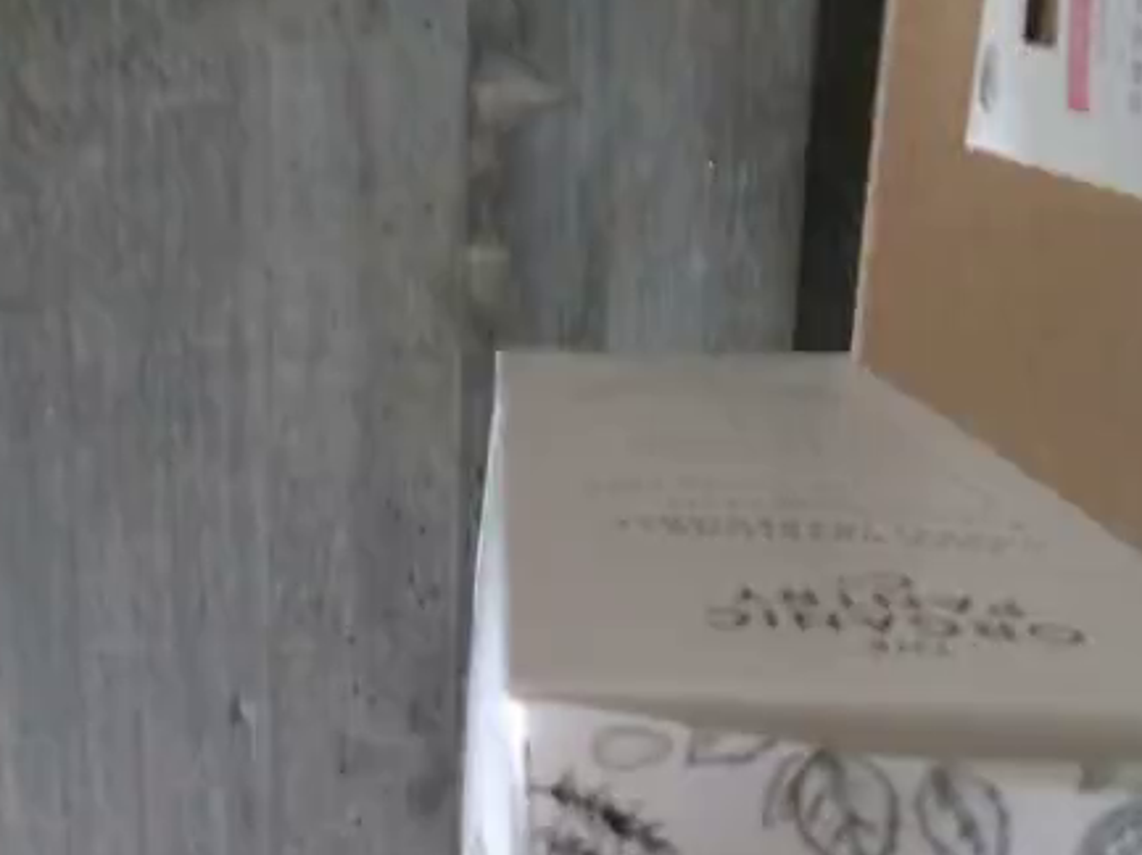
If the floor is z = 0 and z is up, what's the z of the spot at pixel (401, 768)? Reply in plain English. It's 0.0 centimeters up.
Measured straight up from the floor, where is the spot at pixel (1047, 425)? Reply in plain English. It's 7.1 centimeters up.
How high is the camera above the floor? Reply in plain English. It's 43.7 centimeters up.
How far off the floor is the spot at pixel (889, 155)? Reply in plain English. It's 6.9 centimeters up.
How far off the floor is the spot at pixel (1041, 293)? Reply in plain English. Its height is 7.0 centimeters.
